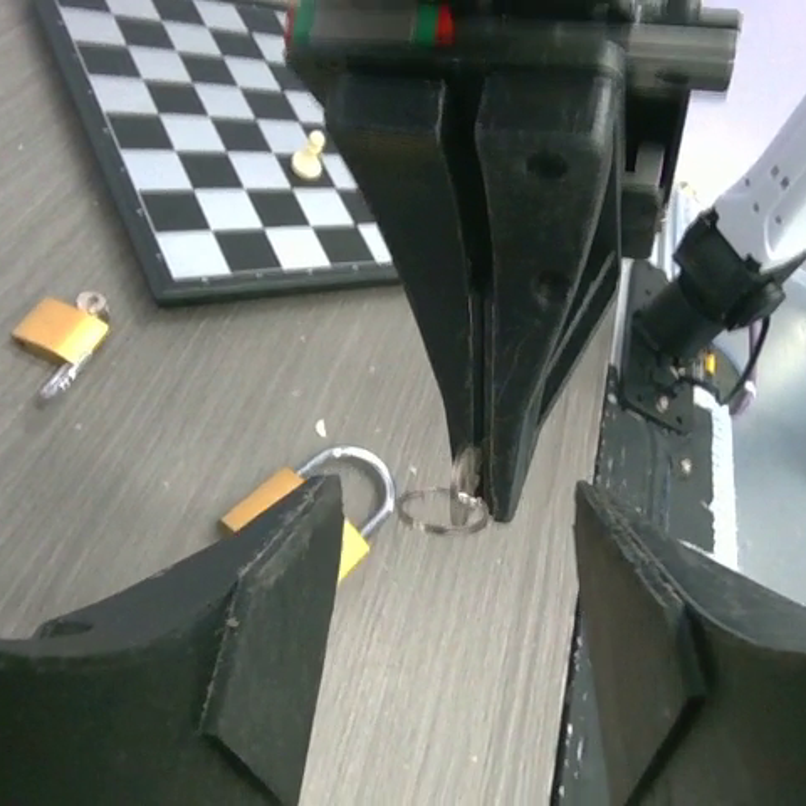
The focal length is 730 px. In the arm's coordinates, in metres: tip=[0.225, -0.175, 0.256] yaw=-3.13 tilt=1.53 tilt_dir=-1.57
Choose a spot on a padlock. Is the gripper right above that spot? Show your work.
Padlock: pixel (61, 331)
Going straight down, the gripper lands at: (239, 749)
Offset right in the picture ≈ -0.134 m
Offset up in the picture ≈ 0.190 m
Picture right, in the arm's axes = (cos(yaw), sin(yaw)) = (cos(-3.13), sin(-3.13)) = (-1.000, -0.012)
Picture up, in the arm's axes = (-sin(yaw), cos(yaw)) = (0.012, -1.000)
Move = offset right × picture right + offset up × picture up = -0.134 × (-1.000, -0.012) + 0.190 × (0.012, -1.000) = (0.136, -0.188) m
Target = tip + move = (0.225, -0.175) + (0.136, -0.188) = (0.361, -0.363) m
Length of the move = √(0.136² + (-0.188)²) = 0.232 m
Lined up (within 0.02 m)? 0.232 ≥ 0.02, so no
